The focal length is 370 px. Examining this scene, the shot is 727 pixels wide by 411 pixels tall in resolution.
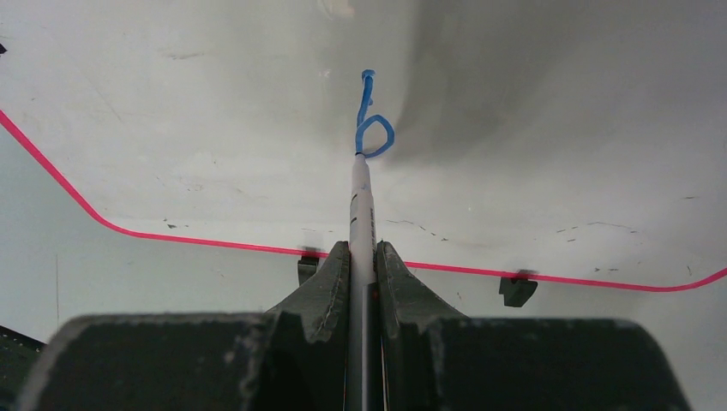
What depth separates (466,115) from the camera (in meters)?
0.159

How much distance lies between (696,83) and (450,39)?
0.095 metres

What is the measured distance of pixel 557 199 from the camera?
198 mm

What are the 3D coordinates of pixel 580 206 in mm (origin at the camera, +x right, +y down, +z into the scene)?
(118, 0, 202)

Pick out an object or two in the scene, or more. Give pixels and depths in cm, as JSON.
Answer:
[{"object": "white marker", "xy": [361, 201], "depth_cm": 15.2}]

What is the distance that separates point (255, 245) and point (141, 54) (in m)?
0.147

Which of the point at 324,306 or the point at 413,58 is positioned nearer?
the point at 324,306

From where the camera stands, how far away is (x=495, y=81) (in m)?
0.145

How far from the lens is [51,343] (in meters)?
0.033

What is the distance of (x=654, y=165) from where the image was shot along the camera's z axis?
0.566 ft

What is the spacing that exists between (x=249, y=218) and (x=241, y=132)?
0.250 ft

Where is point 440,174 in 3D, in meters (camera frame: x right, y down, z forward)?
(0.038, -0.017, 0.190)

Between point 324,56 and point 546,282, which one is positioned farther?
point 546,282

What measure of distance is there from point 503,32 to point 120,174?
0.700 ft

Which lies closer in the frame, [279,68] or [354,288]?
[354,288]

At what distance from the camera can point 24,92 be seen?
0.170m

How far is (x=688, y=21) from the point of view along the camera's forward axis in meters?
0.121

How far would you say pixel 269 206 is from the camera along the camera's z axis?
0.226 meters
